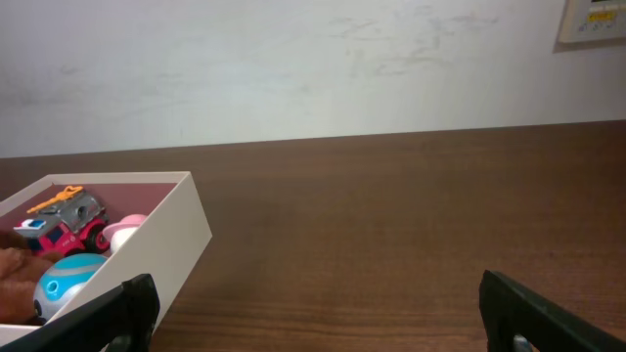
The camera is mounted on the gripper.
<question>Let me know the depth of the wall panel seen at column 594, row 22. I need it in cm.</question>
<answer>47.5 cm</answer>
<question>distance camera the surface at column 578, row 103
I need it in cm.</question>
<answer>54.6 cm</answer>
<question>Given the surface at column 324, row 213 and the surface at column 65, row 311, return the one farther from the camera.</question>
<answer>the surface at column 324, row 213</answer>
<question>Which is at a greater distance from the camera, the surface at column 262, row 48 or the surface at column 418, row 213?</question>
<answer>the surface at column 262, row 48</answer>
